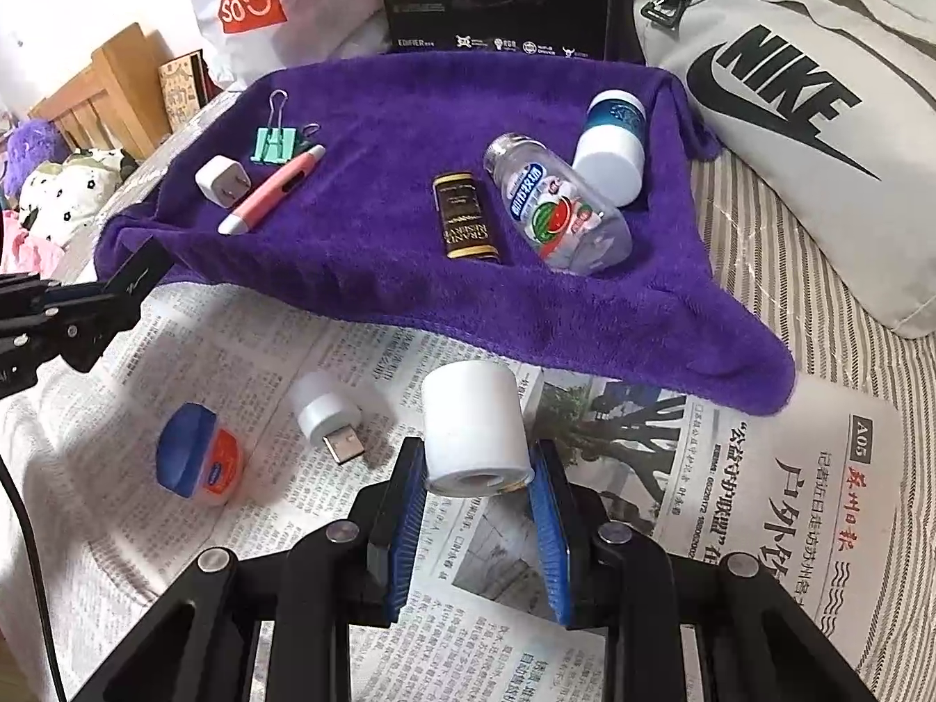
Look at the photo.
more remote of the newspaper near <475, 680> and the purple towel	purple towel
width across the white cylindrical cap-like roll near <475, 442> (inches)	1.0
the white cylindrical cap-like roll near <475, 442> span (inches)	1.5
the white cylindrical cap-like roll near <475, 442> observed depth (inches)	4.1
